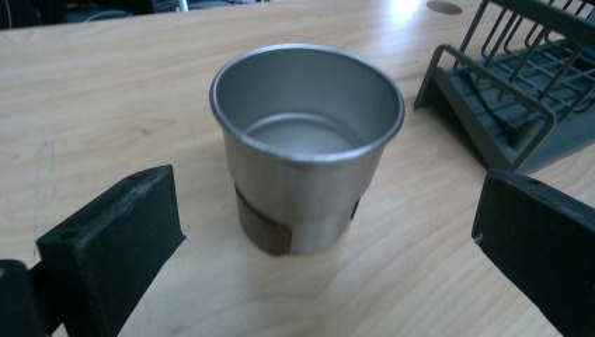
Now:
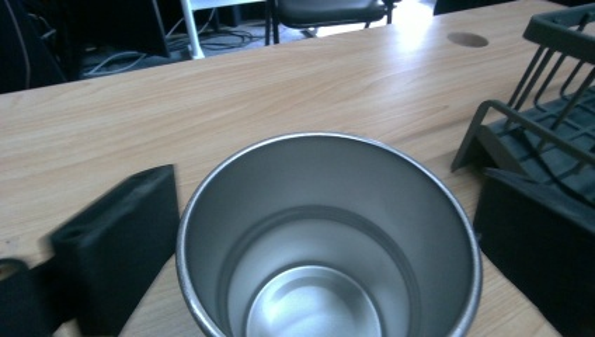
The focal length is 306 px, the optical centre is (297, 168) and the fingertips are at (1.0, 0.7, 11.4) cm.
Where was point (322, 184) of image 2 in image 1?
[307, 88]
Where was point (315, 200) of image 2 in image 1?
[301, 101]
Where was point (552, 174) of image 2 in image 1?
[487, 107]
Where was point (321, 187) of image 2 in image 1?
[306, 90]
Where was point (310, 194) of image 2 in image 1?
[298, 96]
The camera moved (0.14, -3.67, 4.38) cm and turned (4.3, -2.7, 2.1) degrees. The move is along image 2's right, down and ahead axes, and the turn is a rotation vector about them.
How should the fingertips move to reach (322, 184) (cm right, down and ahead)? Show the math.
In image 1: (307, 88)
Lens distortion: small
Corrected for the turn = (307, 88) rotated by (-4.3, 2.7, -2.1) degrees = (319, 111)
Disparity in y = 111 - 184 = -73 px
Pixels from centre = 111 - 168 = -57 px
Depth = (focal length * move down - pixels from centre * move ahead) / disparity = (306 * (-3.67) - (-57) * 4.38) / (-73) = (-1123.02 - (-249.66)) / (-73) = -873.36 / (-73) = 12.0 cm
Right of the camera = (x - centre x) * depth / focal length = (322 - 297) * 12.0 / 306 = 1.0 cm
Down from the camera = (y - centre y) * depth / focal length = (184 - 168) * 12.0 / 306 = 0.6 cm
Offset = (right, down, depth) - fingertips = (1.0, 0.6, 12.0) - (1.0, 0.7, 11.4) = (0.0, -0.1, 0.6) cm
Between the fingers? maybe
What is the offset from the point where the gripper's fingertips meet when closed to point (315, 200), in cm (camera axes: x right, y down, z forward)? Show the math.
In image 1: (301, 101)
Lens distortion: small
Corrected for the turn = (301, 101) rotated by (-4.3, 2.7, -2.1) degrees = (313, 124)
Disparity in y = 124 - 200 = -76 px
Pixels from centre = 124 - 168 = -44 px
Depth = (focal length * move down - pixels from centre * move ahead) / disparity = (306 * (-3.67) - (-44) * 4.38) / (-76) = (-1123.02 - (-192.72)) / (-76) = -930.3 / (-76) = 12.2 cm
Right of the camera = (x - centre x) * depth / focal length = (315 - 297) * 12.2 / 306 = 0.7 cm
Down from the camera = (y - centre y) * depth / focal length = (200 - 168) * 12.2 / 306 = 1.3 cm
Offset = (right, down, depth) - fingertips = (0.7, 1.3, 12.2) - (1.0, 0.7, 11.4) = (-0.3, 0.6, 0.8) cm
Between the fingers? maybe
